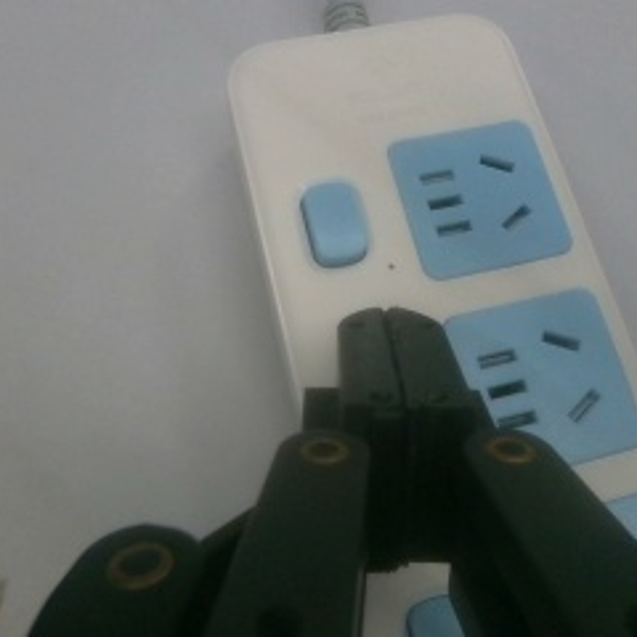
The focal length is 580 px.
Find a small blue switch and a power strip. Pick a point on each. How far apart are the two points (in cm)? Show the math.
Small blue switch: pixel (333, 203), depth ≈ 12.2 cm
Power strip: pixel (418, 216), depth ≈ 12.3 cm
Difference across the image ≈ 1.8 cm
Depth difference = 12.3 − 12.2 = 0.1 cm
Total distance = √(difference across the image² + depth difference²) = √(1.8² + 0.1²) = 1.8 cm
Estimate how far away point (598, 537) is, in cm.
5.6
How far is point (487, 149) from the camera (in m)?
0.129
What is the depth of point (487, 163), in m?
0.128
